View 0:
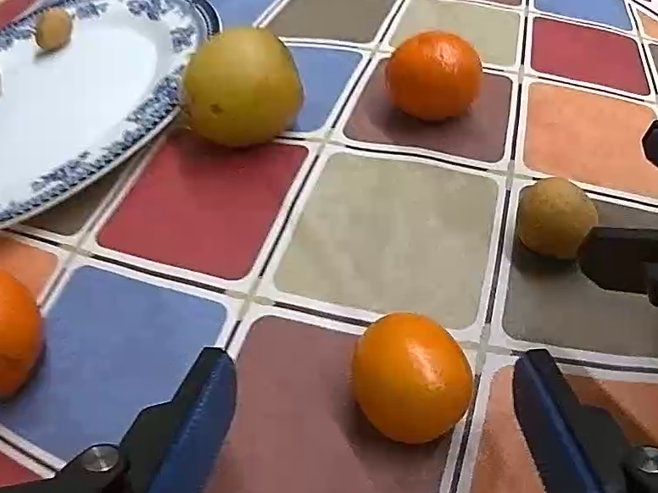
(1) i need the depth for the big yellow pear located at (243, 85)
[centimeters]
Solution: 18.1
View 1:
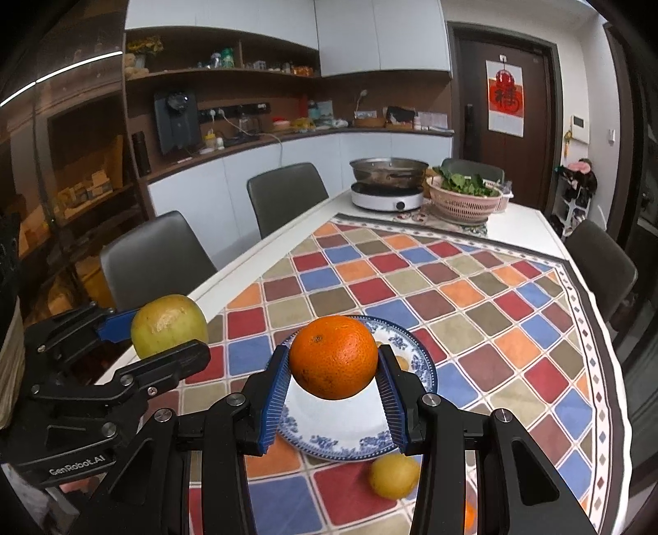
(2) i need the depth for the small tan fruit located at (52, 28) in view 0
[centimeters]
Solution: 25.9
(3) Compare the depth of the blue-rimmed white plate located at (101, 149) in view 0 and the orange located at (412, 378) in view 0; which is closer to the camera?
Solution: orange
